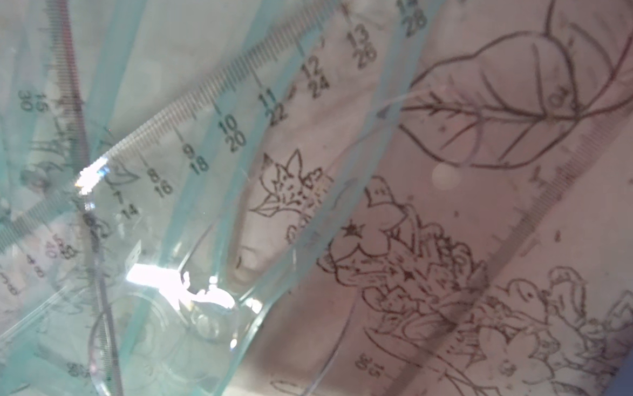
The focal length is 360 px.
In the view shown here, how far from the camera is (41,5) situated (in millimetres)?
87

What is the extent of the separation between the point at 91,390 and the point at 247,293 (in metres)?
0.065

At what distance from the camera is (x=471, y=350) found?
9.6 centimetres

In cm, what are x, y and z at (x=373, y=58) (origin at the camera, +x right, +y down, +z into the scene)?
(1.2, -2.8, 8.4)

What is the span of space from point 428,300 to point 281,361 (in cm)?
4.4

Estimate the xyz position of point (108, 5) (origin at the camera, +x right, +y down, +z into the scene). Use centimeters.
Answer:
(-4.8, -4.1, 8.6)

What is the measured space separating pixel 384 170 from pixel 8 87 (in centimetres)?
9.7

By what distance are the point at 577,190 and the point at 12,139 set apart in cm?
14.0

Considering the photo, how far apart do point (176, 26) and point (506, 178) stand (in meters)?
0.082

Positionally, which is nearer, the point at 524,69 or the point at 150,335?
the point at 524,69

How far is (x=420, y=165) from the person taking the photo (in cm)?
8.8

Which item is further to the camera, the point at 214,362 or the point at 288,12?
the point at 214,362

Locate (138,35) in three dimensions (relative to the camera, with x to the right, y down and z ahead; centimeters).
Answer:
(-4.2, -3.5, 8.6)

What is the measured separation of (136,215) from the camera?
0.314 ft

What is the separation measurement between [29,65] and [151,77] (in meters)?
0.032

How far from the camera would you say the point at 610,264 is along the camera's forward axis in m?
0.089

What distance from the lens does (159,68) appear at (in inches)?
3.45

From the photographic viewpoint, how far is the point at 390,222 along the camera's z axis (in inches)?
3.57

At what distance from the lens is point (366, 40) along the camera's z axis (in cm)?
8.3

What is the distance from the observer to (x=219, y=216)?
94 mm
